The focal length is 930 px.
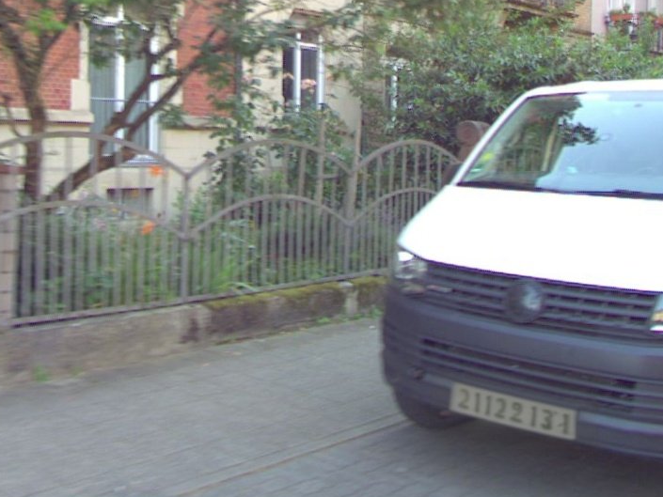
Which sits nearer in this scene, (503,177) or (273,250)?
(503,177)

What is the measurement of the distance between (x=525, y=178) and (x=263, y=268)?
3730mm

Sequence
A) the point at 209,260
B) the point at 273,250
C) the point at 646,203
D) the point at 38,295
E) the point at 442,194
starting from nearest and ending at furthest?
1. the point at 646,203
2. the point at 442,194
3. the point at 38,295
4. the point at 209,260
5. the point at 273,250

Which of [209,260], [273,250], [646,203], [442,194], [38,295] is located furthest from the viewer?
[273,250]

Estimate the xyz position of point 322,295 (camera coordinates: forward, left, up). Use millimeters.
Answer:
(8149, 102, -378)

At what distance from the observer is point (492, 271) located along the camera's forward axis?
456cm

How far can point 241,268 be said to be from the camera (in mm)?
7540

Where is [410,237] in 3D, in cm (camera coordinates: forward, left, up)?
(503, -39, 6)

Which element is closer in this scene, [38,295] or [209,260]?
[38,295]

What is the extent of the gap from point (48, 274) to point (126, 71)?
856 centimetres

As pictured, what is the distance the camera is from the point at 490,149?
18.4 feet

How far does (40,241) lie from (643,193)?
3.92m

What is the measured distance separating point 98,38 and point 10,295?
2151mm

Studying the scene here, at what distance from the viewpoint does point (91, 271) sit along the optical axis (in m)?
6.85

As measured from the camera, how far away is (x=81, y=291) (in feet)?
24.6

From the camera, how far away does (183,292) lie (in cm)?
700

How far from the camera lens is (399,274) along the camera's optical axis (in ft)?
16.7

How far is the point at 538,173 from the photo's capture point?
5339mm

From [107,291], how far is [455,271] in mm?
2727

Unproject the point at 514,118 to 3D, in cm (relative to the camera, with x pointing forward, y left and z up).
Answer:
(583, -106, 75)

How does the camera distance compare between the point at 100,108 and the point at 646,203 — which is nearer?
the point at 646,203

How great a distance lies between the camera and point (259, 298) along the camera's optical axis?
7.49m

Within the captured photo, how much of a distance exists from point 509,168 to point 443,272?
1.09 meters
